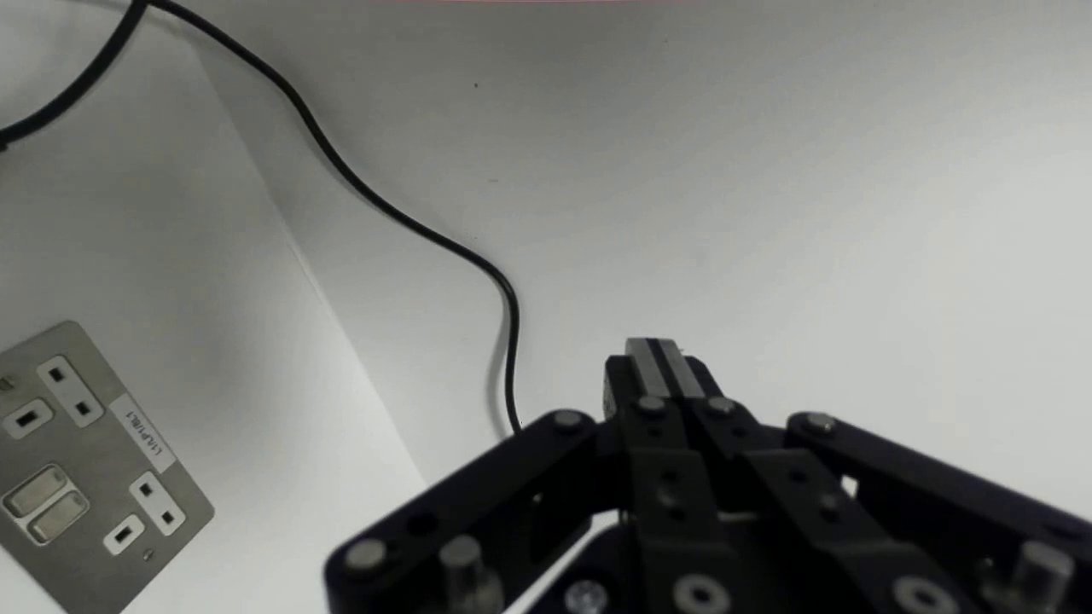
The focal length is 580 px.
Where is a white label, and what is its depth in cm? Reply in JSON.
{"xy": [138, 427], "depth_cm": 33.9}
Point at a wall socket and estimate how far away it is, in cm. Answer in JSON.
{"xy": [104, 504], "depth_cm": 31.8}
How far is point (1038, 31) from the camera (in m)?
0.271
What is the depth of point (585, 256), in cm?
39.3
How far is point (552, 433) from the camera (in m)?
0.116
